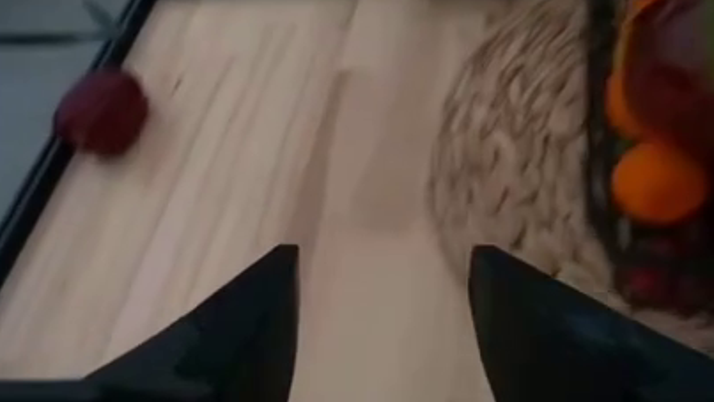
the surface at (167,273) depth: 45.0 cm
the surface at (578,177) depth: 38.4 cm
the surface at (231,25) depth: 58.0 cm
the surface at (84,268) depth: 47.3 cm
